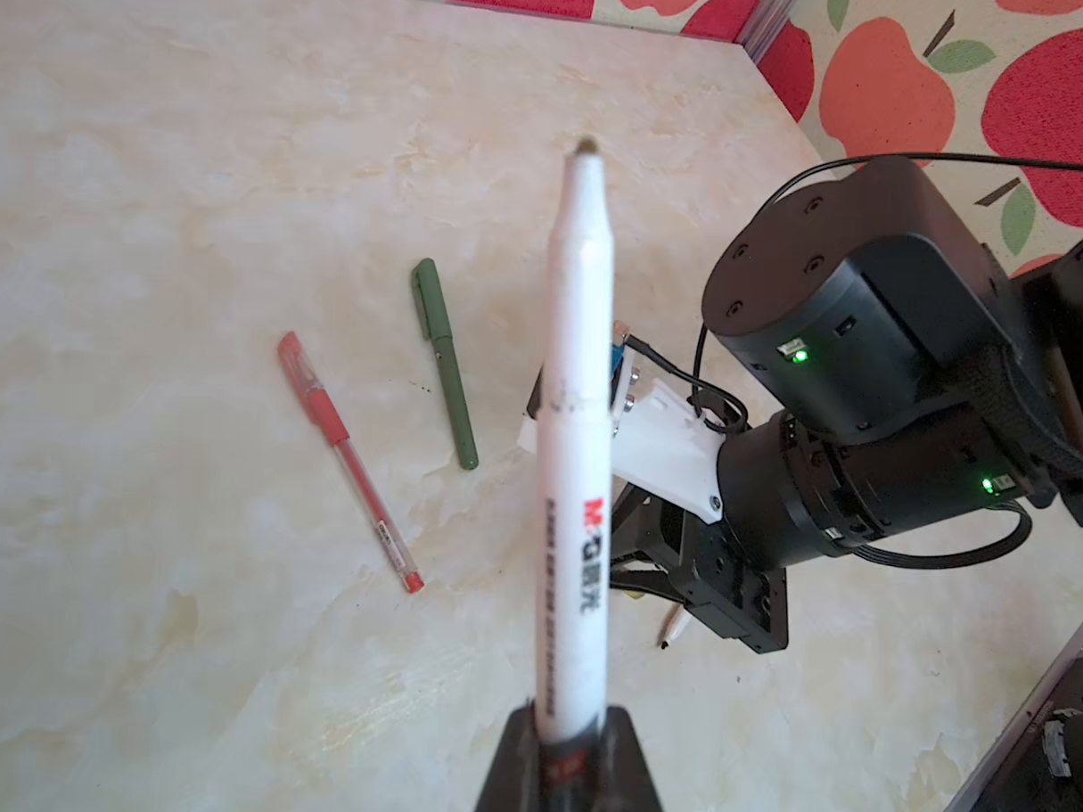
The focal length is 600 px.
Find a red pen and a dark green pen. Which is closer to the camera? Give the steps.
Red pen: pixel (348, 455), depth ≈ 31.9 cm
Dark green pen: pixel (447, 363), depth ≈ 36.6 cm
Comparison: 31.9 < 36.6
Answer: red pen
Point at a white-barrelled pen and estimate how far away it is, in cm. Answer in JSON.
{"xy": [580, 391], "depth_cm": 7.4}
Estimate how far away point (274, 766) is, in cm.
24.9
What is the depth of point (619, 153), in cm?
56.3
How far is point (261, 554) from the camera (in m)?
0.28
